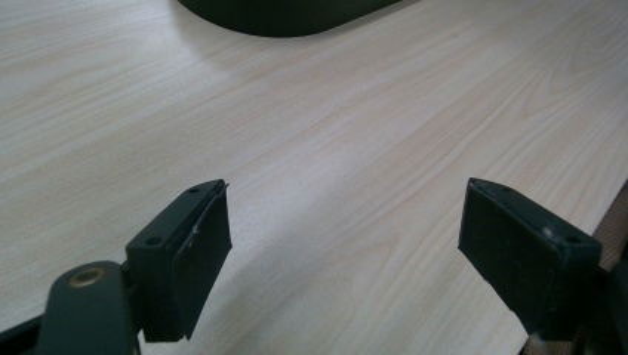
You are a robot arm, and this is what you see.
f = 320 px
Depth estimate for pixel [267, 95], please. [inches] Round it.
about 7 inches
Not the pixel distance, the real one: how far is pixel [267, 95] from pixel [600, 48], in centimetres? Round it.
about 30 centimetres
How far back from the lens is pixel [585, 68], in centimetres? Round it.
about 26 centimetres
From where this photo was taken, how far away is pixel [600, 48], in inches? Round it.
about 11 inches
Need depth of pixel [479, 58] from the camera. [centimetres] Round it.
about 24 centimetres
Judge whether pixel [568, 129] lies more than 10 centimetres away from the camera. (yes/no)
yes
